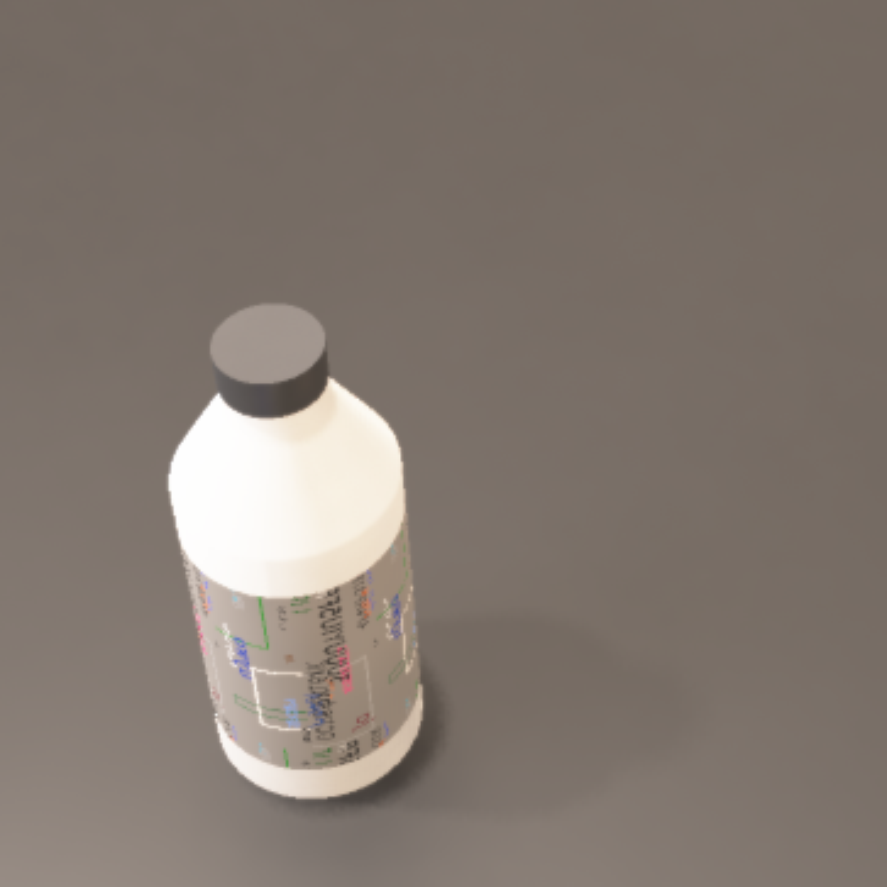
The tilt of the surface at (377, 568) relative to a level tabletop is 90°.
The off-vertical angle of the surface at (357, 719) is 0°.
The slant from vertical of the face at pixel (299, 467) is 31°.
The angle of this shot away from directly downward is 43°.
